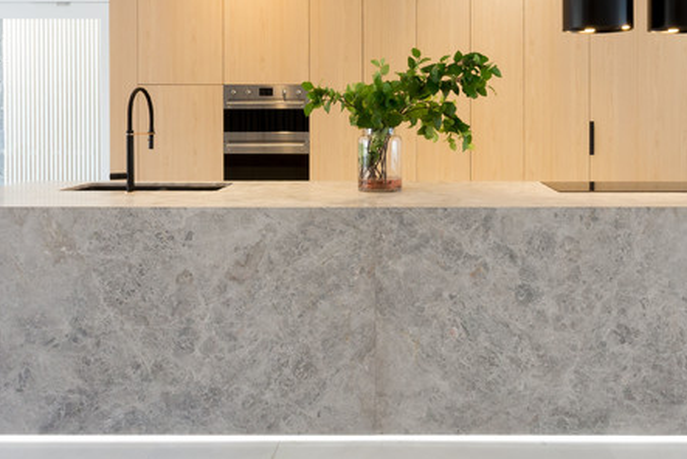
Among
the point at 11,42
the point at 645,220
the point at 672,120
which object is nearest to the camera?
the point at 645,220

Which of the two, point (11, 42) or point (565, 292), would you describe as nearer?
point (565, 292)

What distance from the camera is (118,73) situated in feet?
16.0

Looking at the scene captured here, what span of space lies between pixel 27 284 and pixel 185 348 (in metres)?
0.53

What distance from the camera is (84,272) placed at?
2.69 metres

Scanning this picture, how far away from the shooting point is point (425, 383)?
8.96 ft

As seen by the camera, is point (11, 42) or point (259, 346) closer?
point (259, 346)

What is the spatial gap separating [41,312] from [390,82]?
4.49 ft

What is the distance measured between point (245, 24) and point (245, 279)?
2559 millimetres

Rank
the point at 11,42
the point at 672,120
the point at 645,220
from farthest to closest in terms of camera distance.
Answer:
the point at 11,42, the point at 672,120, the point at 645,220

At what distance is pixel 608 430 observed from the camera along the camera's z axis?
272cm

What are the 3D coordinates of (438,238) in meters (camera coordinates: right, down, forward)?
(0.30, 0.02, 2.65)

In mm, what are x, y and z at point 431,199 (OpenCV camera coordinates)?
(303, -107, 2810)

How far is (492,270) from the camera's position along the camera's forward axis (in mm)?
2650

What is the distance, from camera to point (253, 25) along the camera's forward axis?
15.8 ft

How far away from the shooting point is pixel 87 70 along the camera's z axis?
6.07m

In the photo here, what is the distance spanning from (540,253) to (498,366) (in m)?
0.39

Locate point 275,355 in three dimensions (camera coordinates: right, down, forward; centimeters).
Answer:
(-21, 40, 273)

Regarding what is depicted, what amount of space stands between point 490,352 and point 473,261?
0.30 metres

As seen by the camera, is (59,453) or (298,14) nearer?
(59,453)

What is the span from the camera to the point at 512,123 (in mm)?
4805

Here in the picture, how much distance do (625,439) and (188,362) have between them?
1.43 meters

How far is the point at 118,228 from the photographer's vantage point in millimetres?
2670
